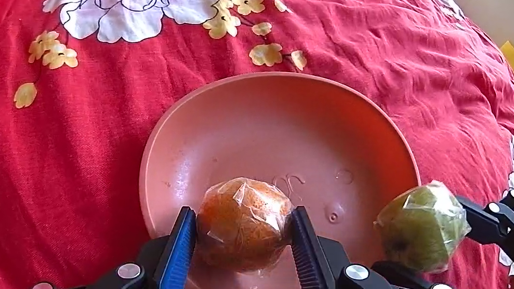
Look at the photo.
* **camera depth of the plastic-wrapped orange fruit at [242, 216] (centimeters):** 10.9
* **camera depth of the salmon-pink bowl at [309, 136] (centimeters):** 17.6
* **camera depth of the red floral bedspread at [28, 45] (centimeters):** 15.7
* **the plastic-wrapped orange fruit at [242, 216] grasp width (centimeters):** 3.6
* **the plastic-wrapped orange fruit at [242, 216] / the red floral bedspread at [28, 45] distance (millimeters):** 181
